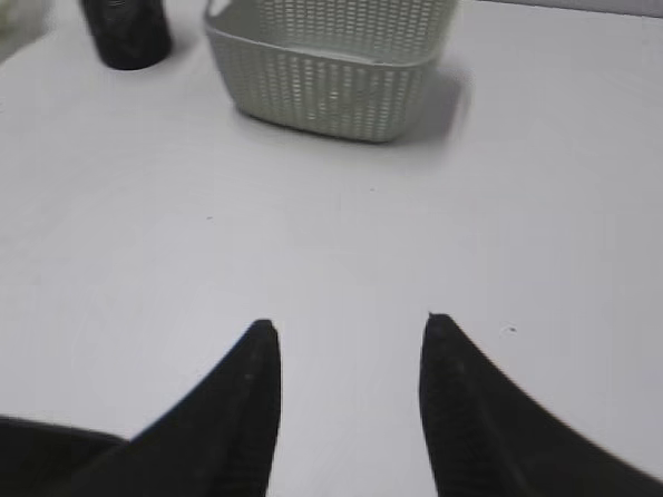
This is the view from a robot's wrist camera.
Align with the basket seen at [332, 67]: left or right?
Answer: Easy: left.
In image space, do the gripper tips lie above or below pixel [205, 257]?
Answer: The gripper tips appear below pixel [205, 257] in the 2D image.
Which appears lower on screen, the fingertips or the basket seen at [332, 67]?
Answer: In the photo, the fingertips appear lower than the basket seen at [332, 67].
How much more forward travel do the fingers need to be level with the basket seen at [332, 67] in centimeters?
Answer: 34.3 cm forward.
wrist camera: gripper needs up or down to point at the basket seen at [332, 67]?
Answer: Go up to aim at the basket seen at [332, 67].
